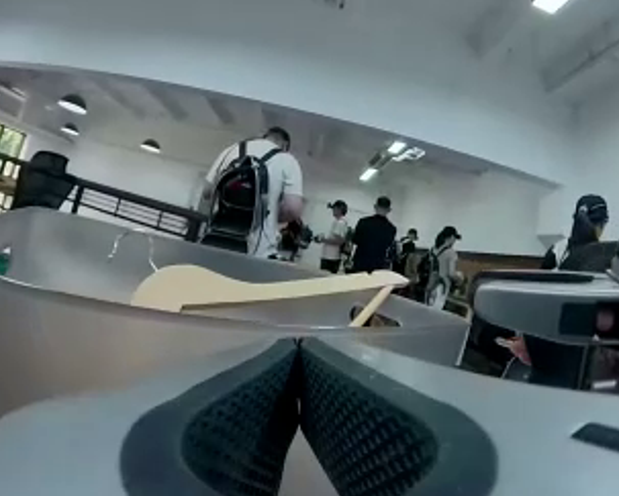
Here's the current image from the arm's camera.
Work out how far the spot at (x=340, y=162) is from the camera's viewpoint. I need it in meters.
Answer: 5.21m.
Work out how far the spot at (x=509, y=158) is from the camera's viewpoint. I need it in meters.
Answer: 3.04m.
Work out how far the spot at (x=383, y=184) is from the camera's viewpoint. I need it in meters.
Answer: 5.28m.
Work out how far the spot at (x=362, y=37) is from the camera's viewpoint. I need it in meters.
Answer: 2.88m.
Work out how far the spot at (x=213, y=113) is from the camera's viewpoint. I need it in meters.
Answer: 4.82m.
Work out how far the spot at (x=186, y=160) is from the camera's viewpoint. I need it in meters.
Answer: 4.97m.
